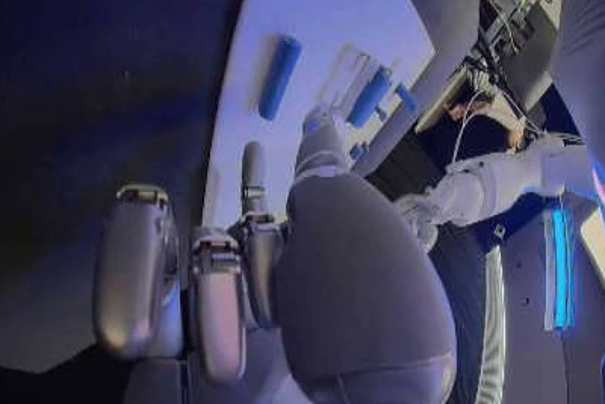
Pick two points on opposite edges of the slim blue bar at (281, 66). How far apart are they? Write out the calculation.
True size ~ 4.9 cm
Edge pixels: (262, 115), (293, 38)
Size in pixels = sqrt((293 - 262)**2 + (115 - 38)**2) = 83 px
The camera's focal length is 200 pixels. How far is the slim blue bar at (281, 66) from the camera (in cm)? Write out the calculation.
Depth = focal length * true size / size in pixels = 200 * 4.9 / 83 = 11.8 cm
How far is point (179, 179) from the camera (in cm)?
14.9
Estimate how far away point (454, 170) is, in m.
0.36
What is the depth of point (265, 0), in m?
0.09
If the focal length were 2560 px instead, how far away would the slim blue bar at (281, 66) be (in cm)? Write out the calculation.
Depth = focal length * true size / size in pixels = 2560 * 4.9 / 83 = 151.1 cm
